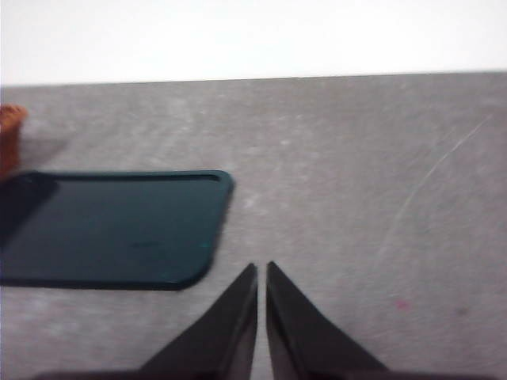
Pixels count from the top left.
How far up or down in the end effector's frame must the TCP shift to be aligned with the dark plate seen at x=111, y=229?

down 8.2 centimetres

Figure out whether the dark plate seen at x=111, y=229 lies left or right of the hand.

left

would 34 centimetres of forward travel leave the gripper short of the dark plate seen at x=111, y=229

nope

